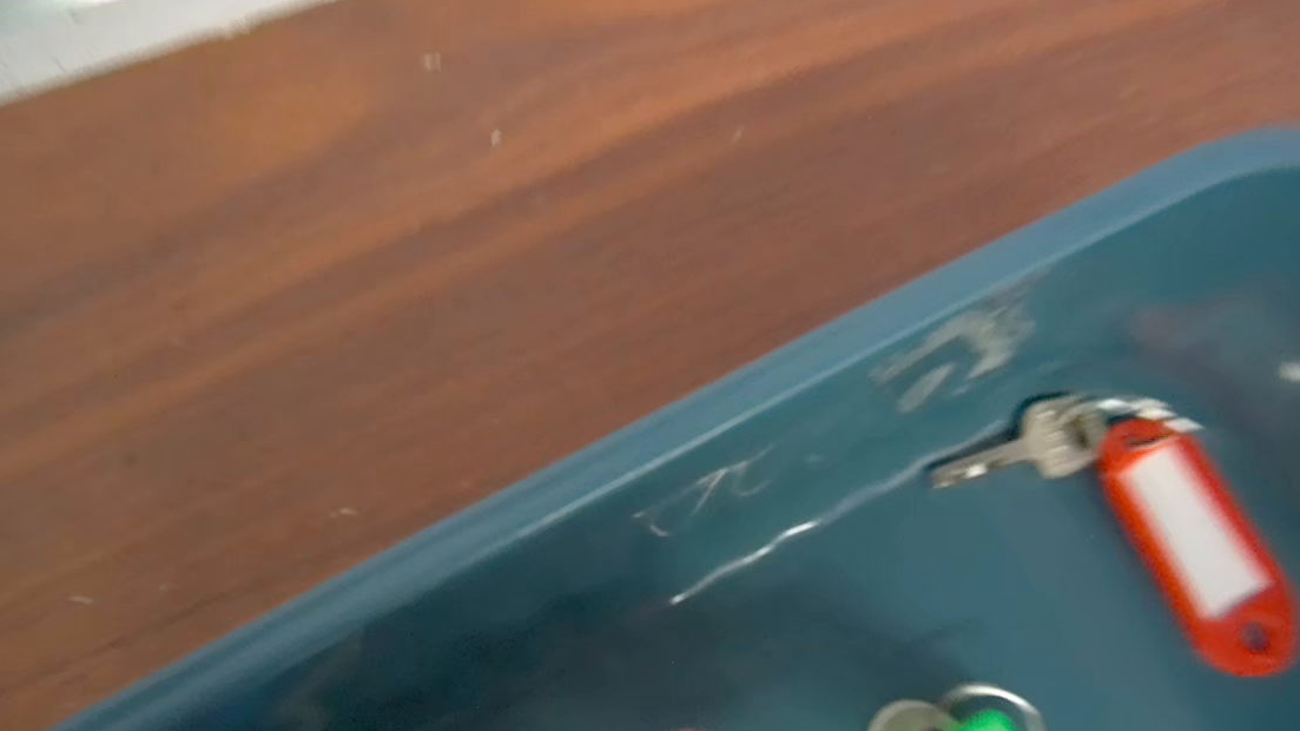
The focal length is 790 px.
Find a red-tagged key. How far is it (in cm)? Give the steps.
Location: (1187, 527)
Edges: (1154, 573), (1246, 518)
Size in the image = √((1246 − 1154)² + (573 − 518)²) = 107 px
True size ≈ 2.0 cm
Depth = focal length × true size ÷ size in the image = 790 × 2.0 ÷ 107 = 14.8 cm
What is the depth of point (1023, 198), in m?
0.180
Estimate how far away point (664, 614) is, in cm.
14.6
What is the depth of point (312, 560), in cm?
15.2
